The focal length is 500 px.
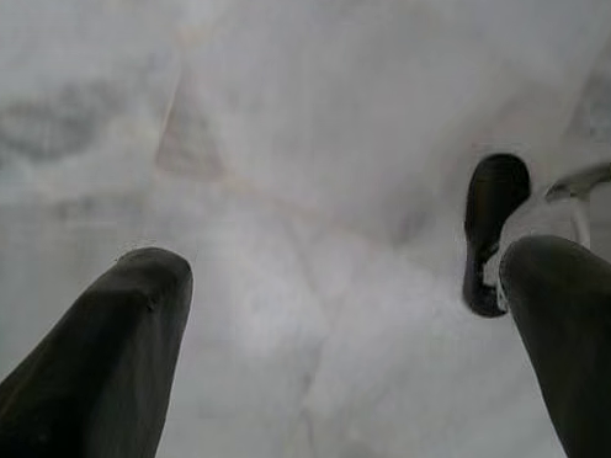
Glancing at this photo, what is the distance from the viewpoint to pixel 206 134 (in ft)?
2.04

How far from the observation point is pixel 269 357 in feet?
2.10

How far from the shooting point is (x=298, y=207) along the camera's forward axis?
0.62 meters

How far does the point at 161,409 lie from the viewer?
8.4 centimetres

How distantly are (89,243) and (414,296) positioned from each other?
0.42 meters

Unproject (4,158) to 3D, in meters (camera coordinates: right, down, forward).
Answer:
(-0.385, -0.090, 0.651)

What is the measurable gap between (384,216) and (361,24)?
0.737ft

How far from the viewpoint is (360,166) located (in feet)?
1.98

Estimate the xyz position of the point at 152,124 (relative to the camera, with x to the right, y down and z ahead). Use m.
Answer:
(-0.188, -0.128, 0.625)

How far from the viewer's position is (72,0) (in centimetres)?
61.6

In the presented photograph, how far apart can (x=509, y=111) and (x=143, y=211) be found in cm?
45.8

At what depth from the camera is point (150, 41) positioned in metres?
0.61

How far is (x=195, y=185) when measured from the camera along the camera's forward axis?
0.63 m

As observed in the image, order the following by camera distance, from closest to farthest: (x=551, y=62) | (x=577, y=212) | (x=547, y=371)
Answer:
(x=547, y=371)
(x=577, y=212)
(x=551, y=62)

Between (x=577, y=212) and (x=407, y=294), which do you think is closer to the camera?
(x=577, y=212)

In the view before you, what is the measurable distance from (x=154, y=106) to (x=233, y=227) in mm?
176

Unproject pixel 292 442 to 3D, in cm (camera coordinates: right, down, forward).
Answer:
(-1.7, 28.3, 65.8)

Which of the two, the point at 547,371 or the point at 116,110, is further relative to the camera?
the point at 116,110

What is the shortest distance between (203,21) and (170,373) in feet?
1.94

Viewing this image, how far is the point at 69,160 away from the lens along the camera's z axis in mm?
641

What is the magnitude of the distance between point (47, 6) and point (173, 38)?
16.0 cm

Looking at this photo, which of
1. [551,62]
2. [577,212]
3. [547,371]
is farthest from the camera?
[551,62]

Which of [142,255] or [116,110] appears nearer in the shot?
[142,255]
